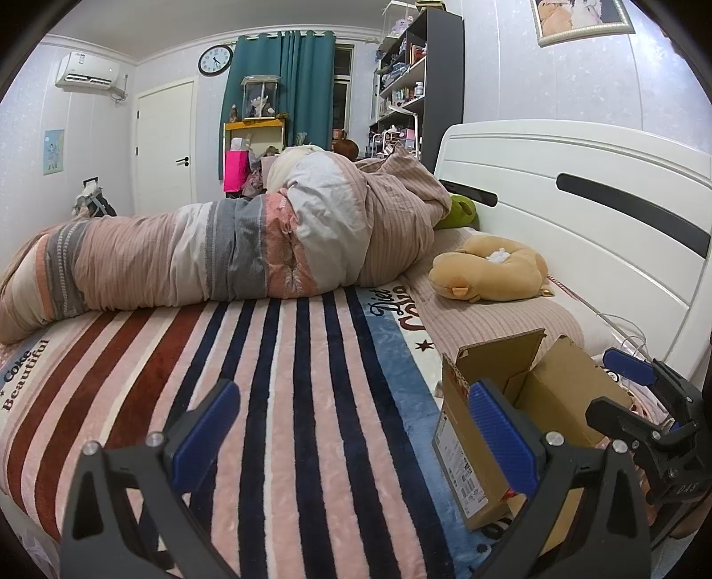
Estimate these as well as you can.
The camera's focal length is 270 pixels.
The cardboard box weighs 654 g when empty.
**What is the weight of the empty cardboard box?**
654 g

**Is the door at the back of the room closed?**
Yes, it is closed.

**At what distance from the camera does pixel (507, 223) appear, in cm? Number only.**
85.2

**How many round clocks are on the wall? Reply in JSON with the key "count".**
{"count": 1}

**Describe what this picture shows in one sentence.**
A bedroom with a bed covered in striped bedding and a rolled-up quilt, an open cardboard box near the white headboard, and dark gripper parts with blue pads in the foreground.

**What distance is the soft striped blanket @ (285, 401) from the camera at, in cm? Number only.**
40.2

